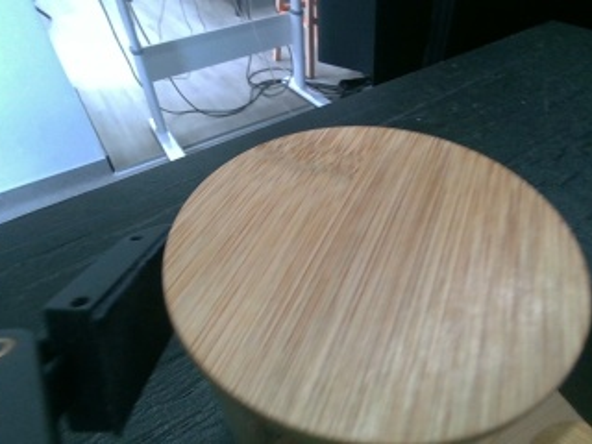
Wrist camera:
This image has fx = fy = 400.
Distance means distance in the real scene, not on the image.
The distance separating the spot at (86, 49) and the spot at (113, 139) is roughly 112.2 centimeters.
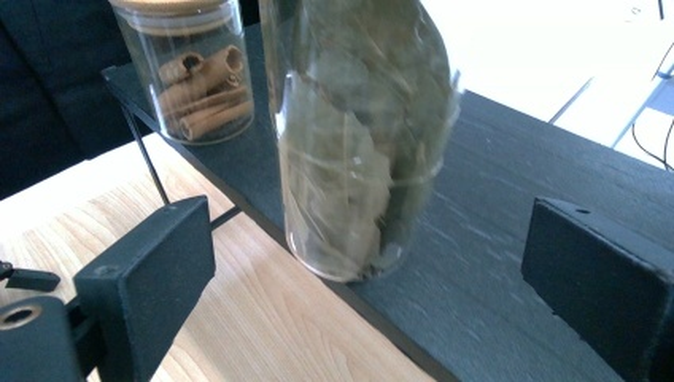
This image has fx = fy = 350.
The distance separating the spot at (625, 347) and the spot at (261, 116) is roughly 22.1 centimeters.
